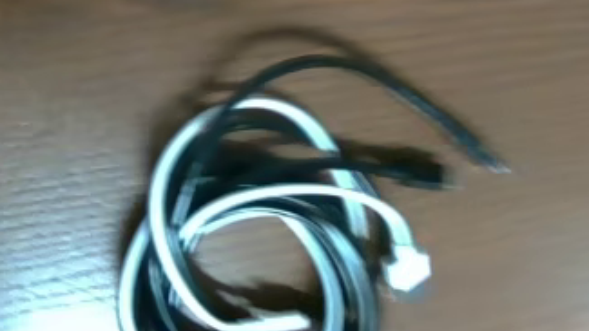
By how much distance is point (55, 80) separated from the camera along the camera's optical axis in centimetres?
17.9

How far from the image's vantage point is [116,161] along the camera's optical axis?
0.190 m

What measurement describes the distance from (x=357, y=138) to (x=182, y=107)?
0.068 m

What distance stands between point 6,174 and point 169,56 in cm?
6.3

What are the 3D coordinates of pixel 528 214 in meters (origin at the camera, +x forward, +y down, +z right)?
(0.264, 0.022, 0.103)

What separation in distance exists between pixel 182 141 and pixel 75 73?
0.130 feet

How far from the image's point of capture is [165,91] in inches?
7.58

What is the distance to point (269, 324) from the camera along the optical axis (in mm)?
207

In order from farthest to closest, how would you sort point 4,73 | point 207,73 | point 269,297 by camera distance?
point 269,297 > point 207,73 > point 4,73

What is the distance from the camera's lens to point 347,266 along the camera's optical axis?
21.4 cm

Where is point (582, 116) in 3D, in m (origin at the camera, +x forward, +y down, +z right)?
(0.267, -0.022, 0.128)

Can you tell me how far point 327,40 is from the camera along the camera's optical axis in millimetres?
212

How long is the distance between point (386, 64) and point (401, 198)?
0.053 m

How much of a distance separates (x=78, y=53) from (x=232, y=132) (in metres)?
0.056

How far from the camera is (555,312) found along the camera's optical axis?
28.2 centimetres

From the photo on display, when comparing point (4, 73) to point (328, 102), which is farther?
point (328, 102)

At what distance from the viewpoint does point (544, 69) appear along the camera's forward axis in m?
0.254

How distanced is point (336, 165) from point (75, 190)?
0.291ft

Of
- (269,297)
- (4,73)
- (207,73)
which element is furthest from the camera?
(269,297)

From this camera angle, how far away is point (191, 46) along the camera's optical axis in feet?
0.634

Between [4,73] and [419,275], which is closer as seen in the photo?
[4,73]

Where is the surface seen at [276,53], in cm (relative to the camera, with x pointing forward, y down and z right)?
(20.5, -3.9, -0.7)

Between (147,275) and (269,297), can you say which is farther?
(269,297)
